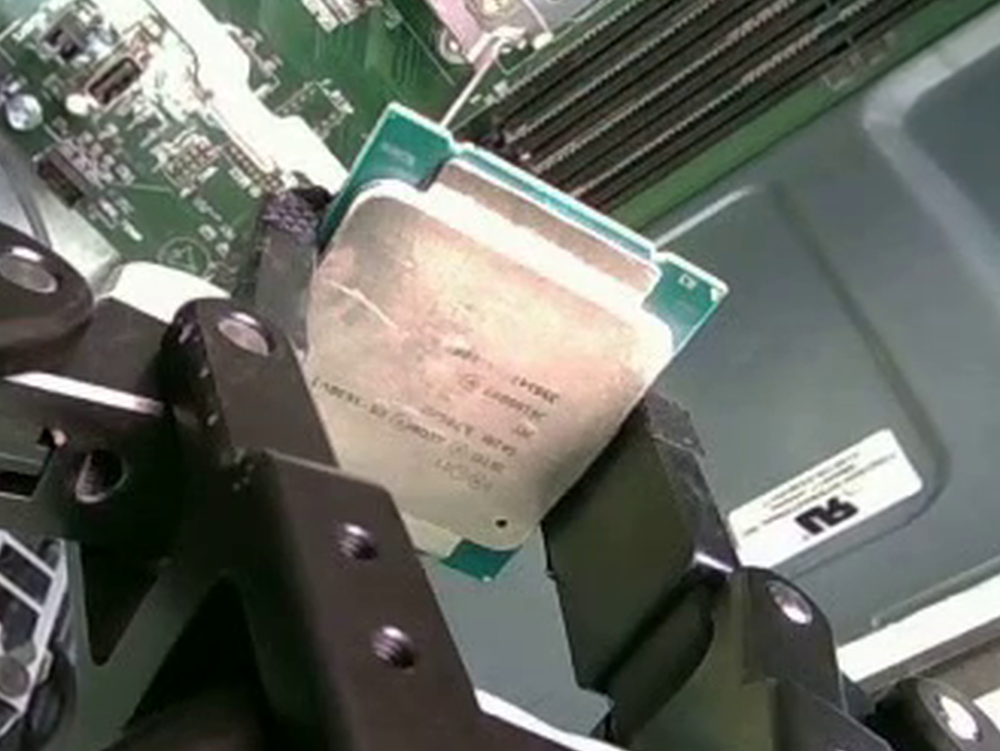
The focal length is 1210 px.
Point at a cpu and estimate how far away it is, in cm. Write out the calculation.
Location: (493, 348)
Edges: (314, 272), (612, 437)
Apparent size = sqrt((612 - 314)^2 + (437 - 272)^2) = 341 px
Real size ≈ 4.2 cm
Distance from the camera = focal length * real size / apparent size = 1210 * 4.2 / 341 = 14.9 cm
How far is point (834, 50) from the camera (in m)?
0.26
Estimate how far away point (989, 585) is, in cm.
15.7
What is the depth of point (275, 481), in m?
0.09
